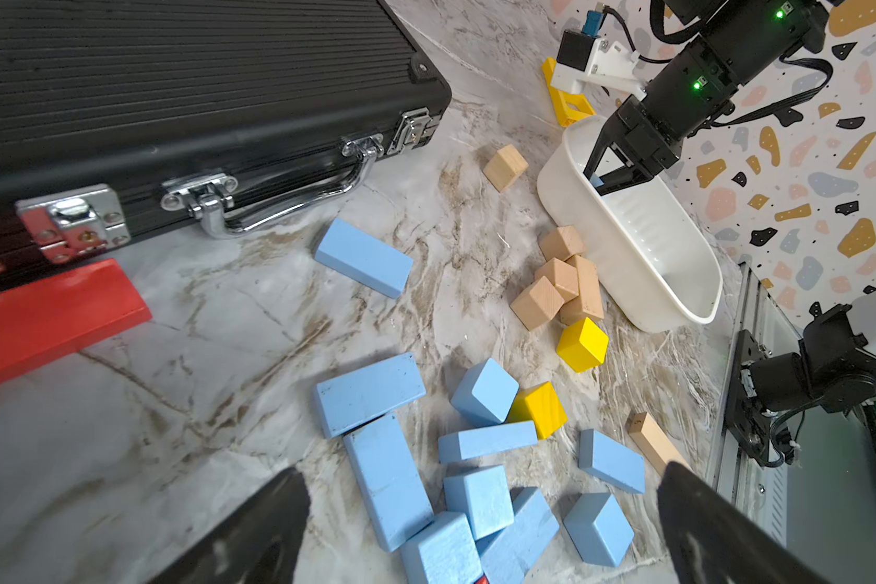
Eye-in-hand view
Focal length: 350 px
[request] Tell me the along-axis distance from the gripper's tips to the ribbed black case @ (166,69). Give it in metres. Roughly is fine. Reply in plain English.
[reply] The axial distance from the jaws to the ribbed black case @ (166,69) is 0.13 m.
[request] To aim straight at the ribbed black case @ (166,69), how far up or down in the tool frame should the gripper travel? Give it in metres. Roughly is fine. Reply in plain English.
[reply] Relative to where the jaws point in the wrist view, the ribbed black case @ (166,69) is 0.10 m up.
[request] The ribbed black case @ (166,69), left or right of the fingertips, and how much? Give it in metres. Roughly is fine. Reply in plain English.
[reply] The off-center distance of the ribbed black case @ (166,69) from the gripper centerline is 0.15 m left.
